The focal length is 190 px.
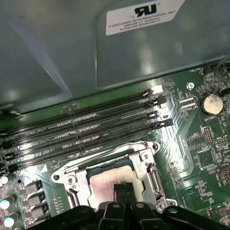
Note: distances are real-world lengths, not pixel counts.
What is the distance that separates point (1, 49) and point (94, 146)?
11.8 centimetres

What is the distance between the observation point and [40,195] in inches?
6.44

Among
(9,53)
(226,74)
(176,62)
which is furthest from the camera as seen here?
(226,74)

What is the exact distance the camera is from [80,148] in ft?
0.564

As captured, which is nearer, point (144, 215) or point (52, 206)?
point (144, 215)

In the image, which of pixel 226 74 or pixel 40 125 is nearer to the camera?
pixel 40 125

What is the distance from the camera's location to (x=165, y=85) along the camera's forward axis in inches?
7.36

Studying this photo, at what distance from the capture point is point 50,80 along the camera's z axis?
117 millimetres

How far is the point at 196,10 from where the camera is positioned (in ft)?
0.265

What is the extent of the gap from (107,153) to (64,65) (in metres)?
0.097

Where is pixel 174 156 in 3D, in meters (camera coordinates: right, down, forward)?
(0.057, 0.039, 0.181)

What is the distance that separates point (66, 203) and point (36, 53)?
136 mm

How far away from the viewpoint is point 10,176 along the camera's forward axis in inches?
6.39

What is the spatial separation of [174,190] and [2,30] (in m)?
0.179

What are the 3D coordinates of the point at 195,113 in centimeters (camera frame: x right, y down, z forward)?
(7.9, -0.2, 18.7)

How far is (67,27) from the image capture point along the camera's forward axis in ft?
0.218

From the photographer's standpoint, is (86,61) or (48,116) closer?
(86,61)

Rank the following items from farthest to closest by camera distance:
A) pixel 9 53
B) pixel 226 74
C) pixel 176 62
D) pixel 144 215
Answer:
pixel 226 74 > pixel 176 62 > pixel 144 215 > pixel 9 53

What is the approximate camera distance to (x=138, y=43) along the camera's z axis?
0.320ft

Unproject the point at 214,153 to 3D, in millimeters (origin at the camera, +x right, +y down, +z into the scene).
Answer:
(97, 37, 185)

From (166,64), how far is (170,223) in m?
0.117

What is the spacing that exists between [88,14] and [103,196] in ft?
0.477

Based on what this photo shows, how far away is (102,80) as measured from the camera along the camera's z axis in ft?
0.482
